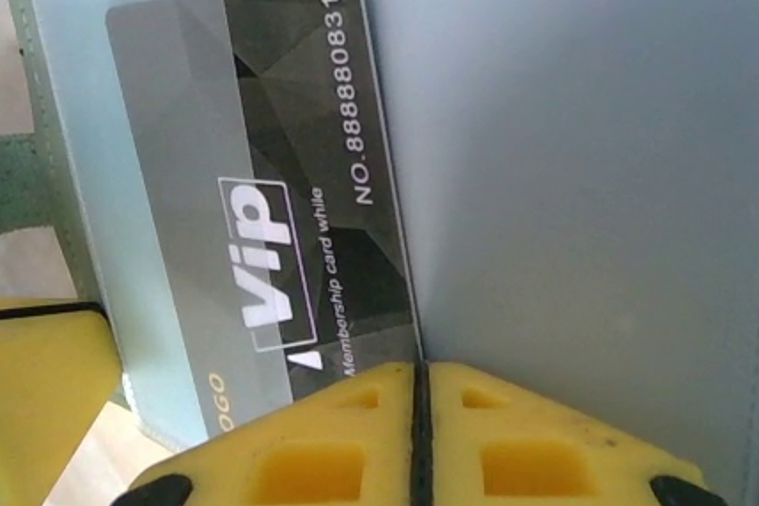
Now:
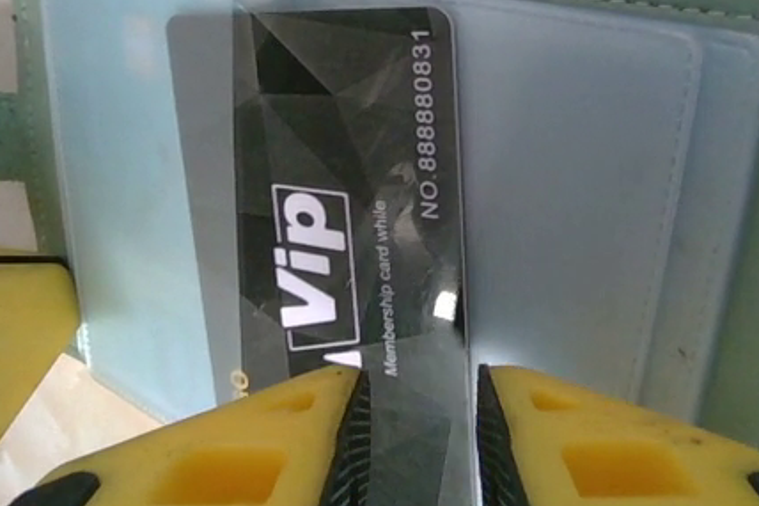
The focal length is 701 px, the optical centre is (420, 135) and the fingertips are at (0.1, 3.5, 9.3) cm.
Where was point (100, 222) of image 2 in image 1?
[125, 261]
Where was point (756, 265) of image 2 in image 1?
out of view
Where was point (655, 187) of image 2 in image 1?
[755, 138]
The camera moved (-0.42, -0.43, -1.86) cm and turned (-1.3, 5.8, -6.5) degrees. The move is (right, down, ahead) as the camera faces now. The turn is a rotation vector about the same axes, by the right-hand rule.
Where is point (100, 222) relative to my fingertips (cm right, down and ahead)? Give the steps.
In image 1: (125, 261)
Lens distortion: small
Without the rotation = (125, 261) rotated by (1.3, -5.8, 6.5) degrees = (26, 211)
Shift in x = 26 - 100 = -74 px
Pixels from centre = 26 - 420 = -394 px
Depth = (focal length * move right - pixels from centre * move ahead) / shift = (701 * (-0.42) - (-394) * (-1.86)) / (-74) = (-294.42 - 732.84) / (-74) = -1027.26 / (-74) = 13.9 cm
Right of the camera = (x - centre x) * depth / focal length = (100 - 420) * 13.9 / 701 = -6.3 cm
Down from the camera = (y - centre y) * depth / focal length = (222 - 135) * 13.9 / 701 = 1.7 cm
From the fingertips = (right, down, depth) - fingertips = (-6.3, 1.7, 13.9) - (0.1, 3.5, 9.3) = (-6.4, -1.8, 4.6) cm
Between the fingers? no
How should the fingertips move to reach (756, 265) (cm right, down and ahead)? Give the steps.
In image 1: out of view, so can't triangulate
Estimated depth: about 9.0 cm
Right of the camera = (x - centre x) * depth / focal length = (756 - 420) * 9.0 / 701 = 4.3 cm
Down from the camera = (y - centre y) * depth / focal length = (265 - 135) * 9.0 / 701 = 1.7 cm
From the fingertips = (right, down, depth) - fingertips = (4.3, 1.7, 9.0) - (0.1, 3.5, 9.3) = (4.2, -1.8, -0.3) cm
Between the fingers? no
